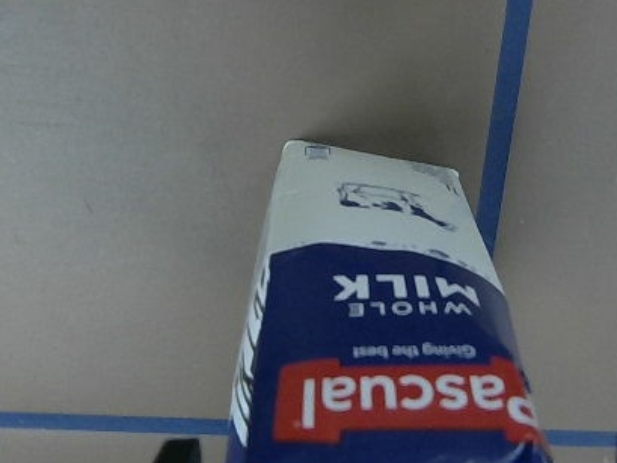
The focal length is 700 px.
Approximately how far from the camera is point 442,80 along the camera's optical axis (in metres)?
0.277

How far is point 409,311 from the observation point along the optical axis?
0.151 meters

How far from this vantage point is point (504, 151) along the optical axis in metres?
0.289

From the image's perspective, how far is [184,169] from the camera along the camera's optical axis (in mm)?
299

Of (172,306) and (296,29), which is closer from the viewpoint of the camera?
(296,29)

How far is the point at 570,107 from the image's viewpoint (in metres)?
0.279

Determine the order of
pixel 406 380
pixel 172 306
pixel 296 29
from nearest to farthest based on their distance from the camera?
1. pixel 406 380
2. pixel 296 29
3. pixel 172 306

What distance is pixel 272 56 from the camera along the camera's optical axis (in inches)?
10.86

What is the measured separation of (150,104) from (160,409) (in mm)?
154

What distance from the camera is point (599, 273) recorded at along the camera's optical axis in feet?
1.023

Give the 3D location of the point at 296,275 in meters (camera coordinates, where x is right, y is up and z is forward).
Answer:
(-0.003, -0.010, 0.168)

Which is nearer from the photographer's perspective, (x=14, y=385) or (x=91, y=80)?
(x=91, y=80)

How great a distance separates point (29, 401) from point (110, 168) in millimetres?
133

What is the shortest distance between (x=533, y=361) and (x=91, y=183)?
218mm

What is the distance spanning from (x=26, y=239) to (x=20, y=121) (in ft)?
0.176

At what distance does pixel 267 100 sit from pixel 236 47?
24 millimetres

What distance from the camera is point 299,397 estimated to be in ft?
0.439

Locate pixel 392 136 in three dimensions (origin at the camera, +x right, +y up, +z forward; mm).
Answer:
(35, 39, 288)

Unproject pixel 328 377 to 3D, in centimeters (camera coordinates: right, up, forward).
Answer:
(0.4, -2.8, 13.6)

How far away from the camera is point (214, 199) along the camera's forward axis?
30.4 cm

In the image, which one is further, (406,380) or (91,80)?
(91,80)

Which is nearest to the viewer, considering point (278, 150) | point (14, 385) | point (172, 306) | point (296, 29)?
point (296, 29)

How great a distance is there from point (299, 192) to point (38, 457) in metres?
0.241
